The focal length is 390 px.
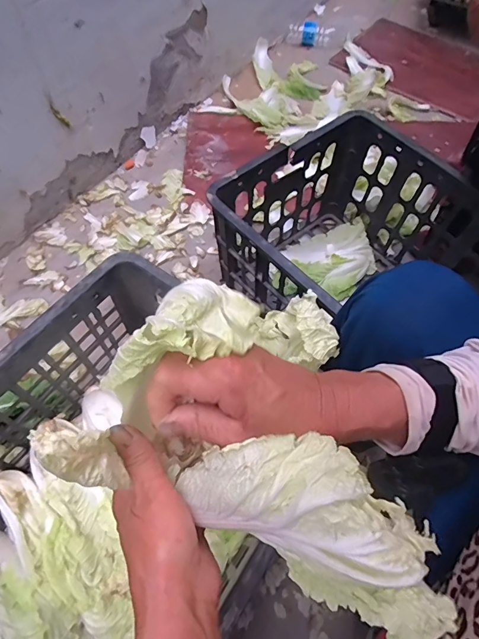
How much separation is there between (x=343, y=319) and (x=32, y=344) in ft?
1.228

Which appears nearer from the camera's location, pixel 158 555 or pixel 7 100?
pixel 158 555

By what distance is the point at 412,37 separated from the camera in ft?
4.372

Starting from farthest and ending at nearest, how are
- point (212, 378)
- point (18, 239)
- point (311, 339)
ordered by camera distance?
point (18, 239) > point (311, 339) > point (212, 378)

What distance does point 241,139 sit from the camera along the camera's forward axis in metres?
1.083

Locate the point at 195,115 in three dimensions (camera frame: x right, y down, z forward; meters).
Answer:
(-0.126, -0.582, 1.109)

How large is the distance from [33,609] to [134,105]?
40.27 inches

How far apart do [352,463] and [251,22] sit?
157.1 centimetres

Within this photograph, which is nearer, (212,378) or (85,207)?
(212,378)

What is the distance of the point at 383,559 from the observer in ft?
0.588

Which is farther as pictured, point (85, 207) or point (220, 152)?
point (220, 152)

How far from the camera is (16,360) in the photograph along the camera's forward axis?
472 mm

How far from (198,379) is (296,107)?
46.73 inches

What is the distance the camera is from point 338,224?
0.931 meters

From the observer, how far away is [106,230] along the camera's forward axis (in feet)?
2.899

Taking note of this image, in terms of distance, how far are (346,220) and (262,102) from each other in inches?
19.34

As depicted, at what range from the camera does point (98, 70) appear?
2.770 ft

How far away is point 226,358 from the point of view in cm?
21.8

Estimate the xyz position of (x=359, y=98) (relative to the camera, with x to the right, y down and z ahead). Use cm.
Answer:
(36.5, -67.3, 117.9)

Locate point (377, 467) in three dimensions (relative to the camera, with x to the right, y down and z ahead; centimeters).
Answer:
(9.6, 10.4, 27.1)

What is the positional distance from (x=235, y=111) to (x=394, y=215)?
56.7 cm

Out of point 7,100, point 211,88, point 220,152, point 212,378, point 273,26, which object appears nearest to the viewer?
point 212,378

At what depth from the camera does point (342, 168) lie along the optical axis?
0.825 metres
